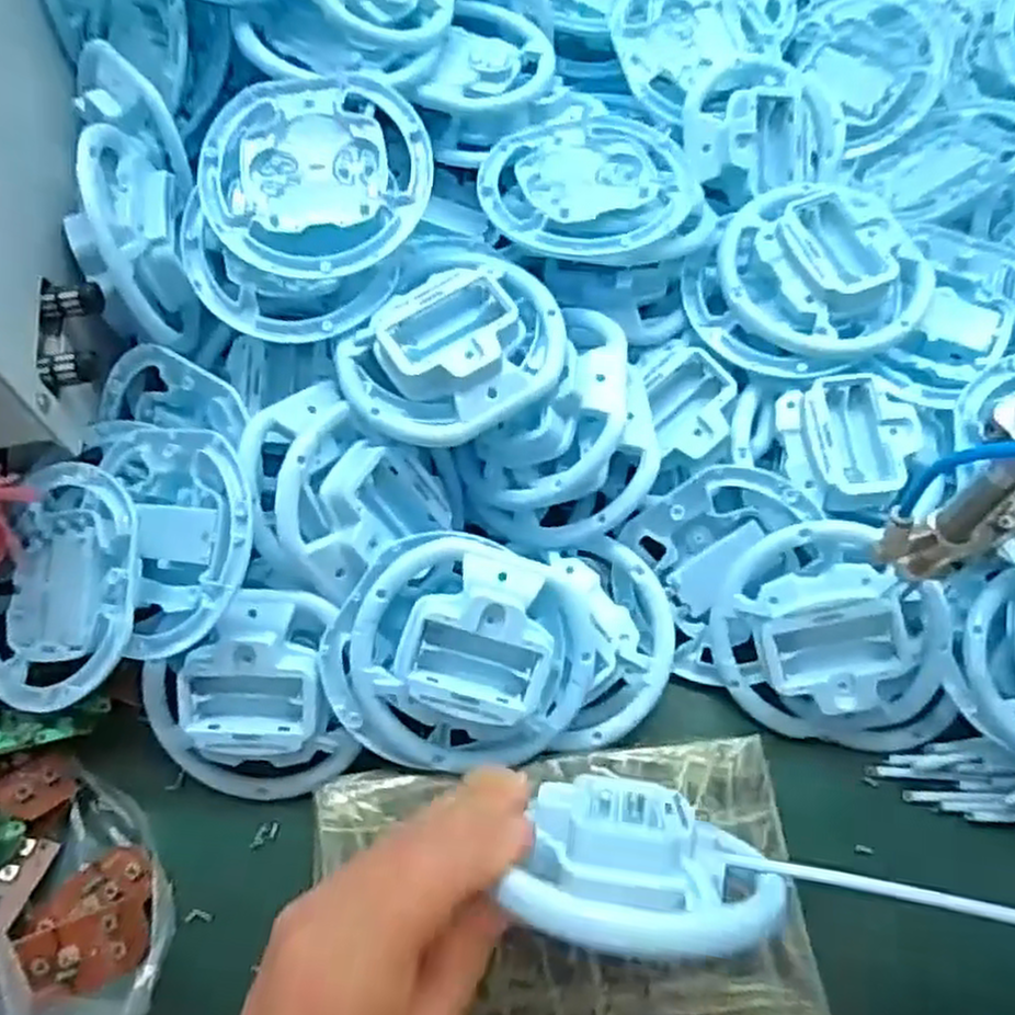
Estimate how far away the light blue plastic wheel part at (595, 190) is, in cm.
42.2
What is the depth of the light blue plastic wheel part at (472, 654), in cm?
36.8
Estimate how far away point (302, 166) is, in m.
0.386
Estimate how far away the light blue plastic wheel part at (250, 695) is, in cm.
38.1
